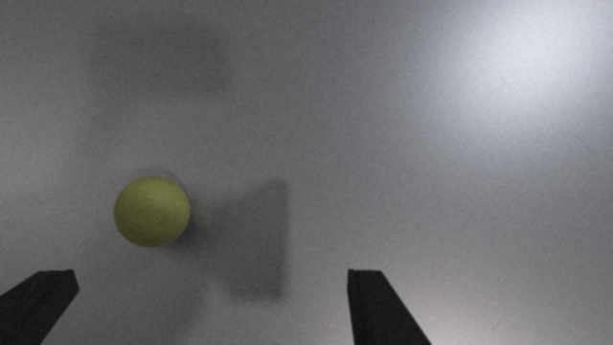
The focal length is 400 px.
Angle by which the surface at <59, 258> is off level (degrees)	0 degrees
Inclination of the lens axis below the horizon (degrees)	76 degrees
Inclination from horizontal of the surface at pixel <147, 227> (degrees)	37 degrees
